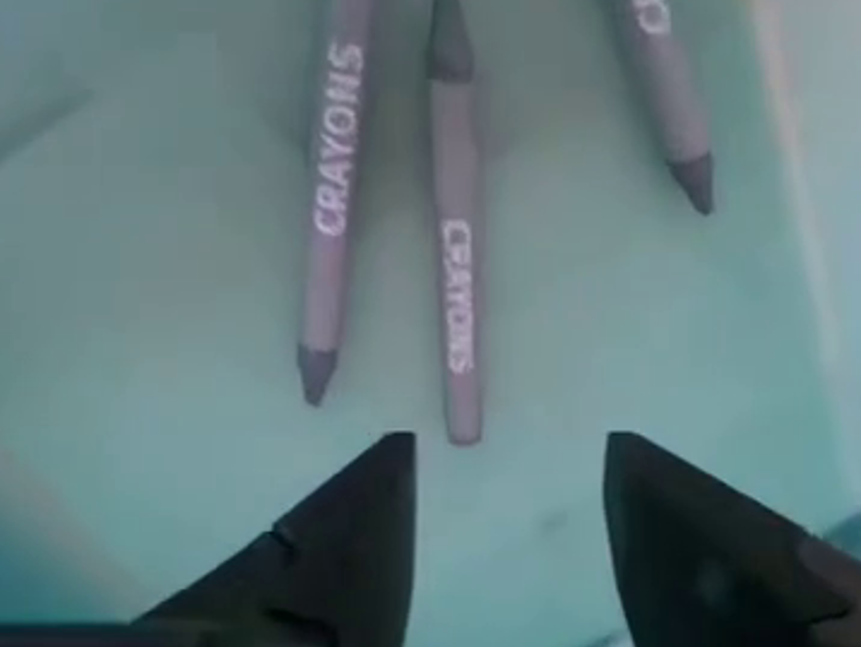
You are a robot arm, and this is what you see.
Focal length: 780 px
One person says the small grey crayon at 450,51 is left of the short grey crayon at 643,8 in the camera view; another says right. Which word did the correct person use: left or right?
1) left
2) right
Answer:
1
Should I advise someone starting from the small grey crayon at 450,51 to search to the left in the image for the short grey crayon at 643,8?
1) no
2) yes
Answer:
1
